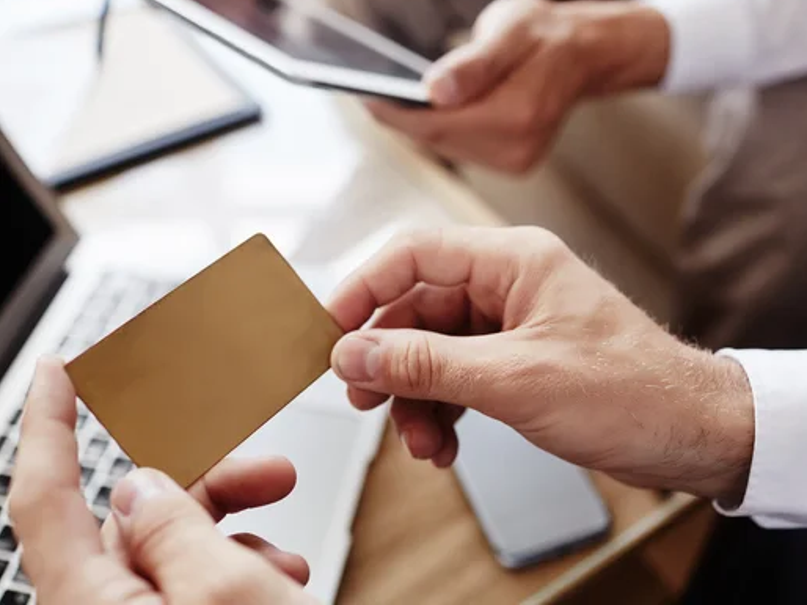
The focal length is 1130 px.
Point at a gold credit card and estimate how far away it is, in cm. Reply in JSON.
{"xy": [209, 363], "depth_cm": 39.8}
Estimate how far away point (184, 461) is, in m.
0.395
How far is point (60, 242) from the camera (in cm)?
50.3
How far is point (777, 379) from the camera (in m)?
0.445
